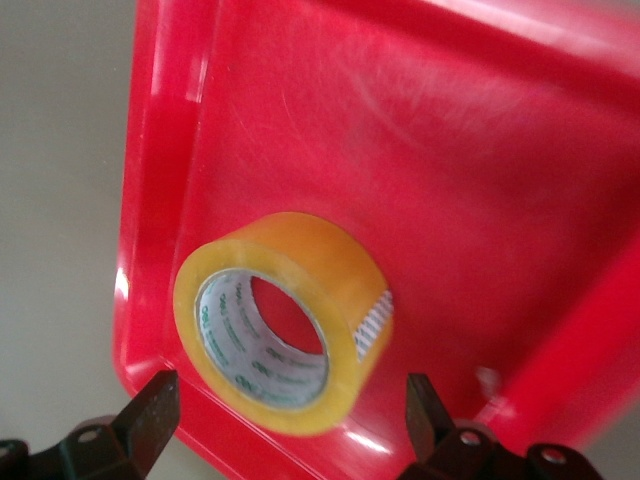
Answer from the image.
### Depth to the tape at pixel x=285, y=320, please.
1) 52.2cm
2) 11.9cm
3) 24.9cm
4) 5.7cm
3

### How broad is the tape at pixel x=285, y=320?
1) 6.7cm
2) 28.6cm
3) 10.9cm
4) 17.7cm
3

